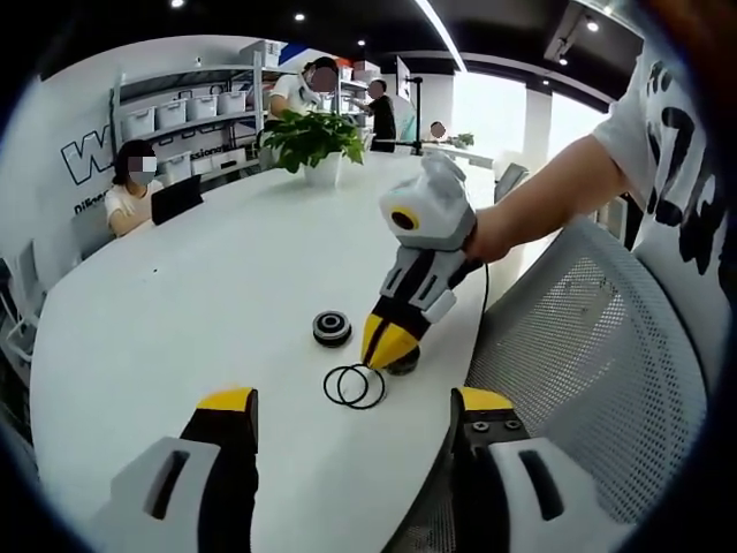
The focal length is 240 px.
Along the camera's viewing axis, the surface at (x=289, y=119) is 70.8 cm out.
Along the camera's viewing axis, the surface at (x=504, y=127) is 350.0 cm out.
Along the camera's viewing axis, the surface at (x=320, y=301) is 32.7 cm out.
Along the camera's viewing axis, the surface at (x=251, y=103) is 181.4 cm out.
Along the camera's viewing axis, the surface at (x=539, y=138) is 323.9 cm out.
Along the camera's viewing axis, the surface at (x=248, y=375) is 22.7 cm out.
